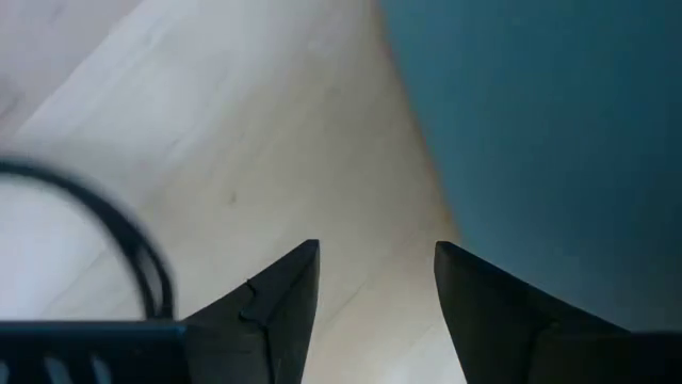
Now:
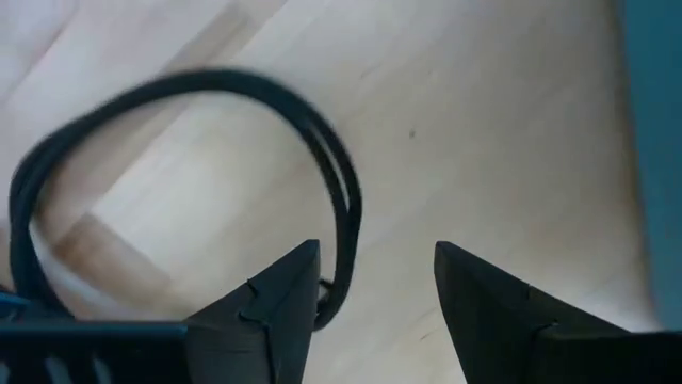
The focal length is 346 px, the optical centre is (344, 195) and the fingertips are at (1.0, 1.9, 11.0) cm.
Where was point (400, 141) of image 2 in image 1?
[220, 204]
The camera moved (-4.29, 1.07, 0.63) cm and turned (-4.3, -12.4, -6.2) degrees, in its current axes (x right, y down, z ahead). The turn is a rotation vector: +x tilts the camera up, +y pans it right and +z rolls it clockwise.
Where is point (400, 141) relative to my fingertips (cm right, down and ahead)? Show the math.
In image 1: (220, 204)
Lens distortion: small
With the camera's turn undone = (220, 204) rotated by (4.3, 12.4, 6.2) degrees = (300, 169)
Shift in x = 300 - 400 = -100 px
Pixels from centre = 300 - 344 = -44 px
Depth = (focal length × move right - pixels from centre × move ahead) / shift = (346 × (-4.29) - (-44) × 0.63) / (-100) = (-1484.34 - (-27.72)) / (-100) = -1456.62 / (-100) = 14.6 cm
Right of the camera = (x - centre x) × depth / focal length = (400 - 344) × 14.6 / 346 = 2.4 cm
Down from the camera = (y - centre y) × depth / focal length = (141 - 195) × 14.6 / 346 = -2.3 cm
From the fingertips = (right, down, depth) - fingertips = (2.4, -2.3, 14.6) - (1.0, 1.9, 11.0) = (1.4, -4.2, 3.6) cm
Between the fingers? no
